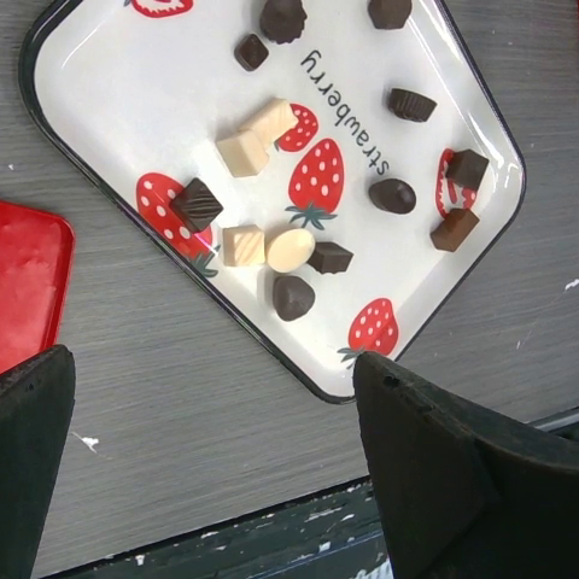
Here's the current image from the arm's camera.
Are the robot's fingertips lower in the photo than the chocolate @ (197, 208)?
yes
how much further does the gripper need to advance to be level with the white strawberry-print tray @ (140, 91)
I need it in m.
approximately 0.212 meters
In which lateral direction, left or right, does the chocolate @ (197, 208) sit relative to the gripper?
left
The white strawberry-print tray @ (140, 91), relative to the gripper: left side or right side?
left
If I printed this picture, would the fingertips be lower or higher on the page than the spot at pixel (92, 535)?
higher
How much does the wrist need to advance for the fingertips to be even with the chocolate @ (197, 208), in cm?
approximately 17.3 centimeters
